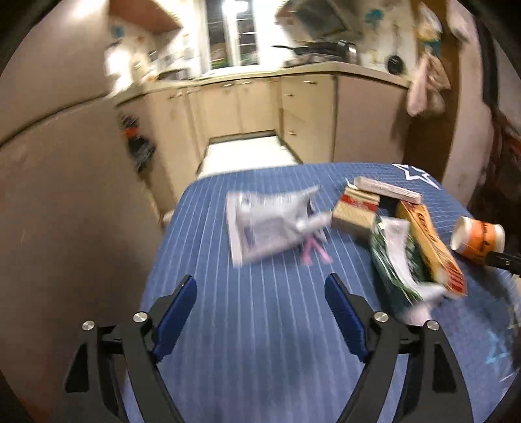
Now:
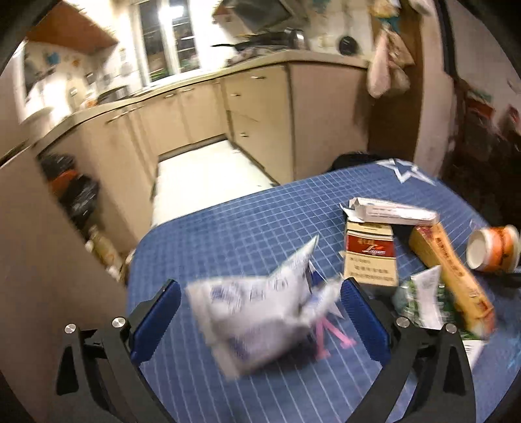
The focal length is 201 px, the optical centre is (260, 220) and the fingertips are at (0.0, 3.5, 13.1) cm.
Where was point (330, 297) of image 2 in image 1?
[320, 220]
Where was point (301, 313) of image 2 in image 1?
[296, 220]
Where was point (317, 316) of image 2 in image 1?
[308, 229]
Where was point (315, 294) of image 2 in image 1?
[310, 216]
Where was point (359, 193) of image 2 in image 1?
[365, 176]
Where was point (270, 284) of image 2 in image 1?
[280, 199]
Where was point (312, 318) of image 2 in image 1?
[304, 226]
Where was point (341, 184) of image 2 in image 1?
[354, 170]
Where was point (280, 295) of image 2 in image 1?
[285, 205]
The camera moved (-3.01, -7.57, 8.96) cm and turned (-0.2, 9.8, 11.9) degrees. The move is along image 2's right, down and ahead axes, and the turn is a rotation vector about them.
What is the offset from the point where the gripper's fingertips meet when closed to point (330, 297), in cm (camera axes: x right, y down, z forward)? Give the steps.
Same point in image 1: (320, 220)
Lens distortion: too large to triangulate
Depth ≈ 15.3 cm
Right of the camera ≈ 6.0 cm
Down from the camera ≈ 6.4 cm
Offset = (right, down, depth) - fingertips = (6.0, 6.4, 15.3) - (0.0, 3.5, 13.1) = (6.0, 2.9, 2.2) cm
Between the fingers? no
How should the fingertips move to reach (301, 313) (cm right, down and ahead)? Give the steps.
Same point in image 1: (296, 220)
Lens distortion: too large to triangulate
Depth ≈ 13.9 cm
Right of the camera ≈ 3.1 cm
Down from the camera ≈ 7.1 cm
Offset = (right, down, depth) - fingertips = (3.1, 7.1, 13.9) - (0.0, 3.5, 13.1) = (3.1, 3.6, 0.8) cm
Between the fingers? no
